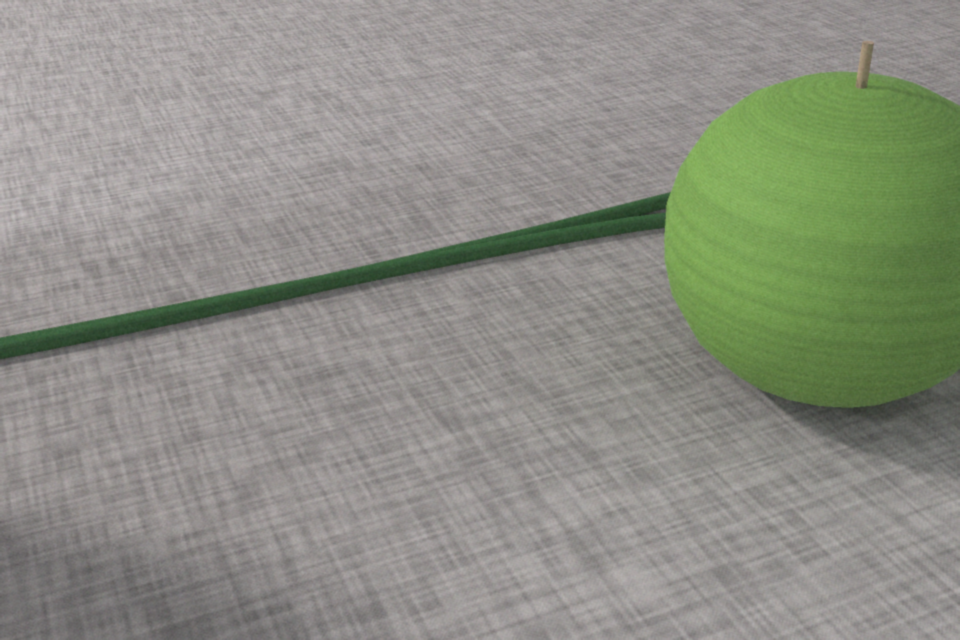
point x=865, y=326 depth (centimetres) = 24.9
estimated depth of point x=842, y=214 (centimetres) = 24.4
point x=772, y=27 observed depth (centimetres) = 55.8
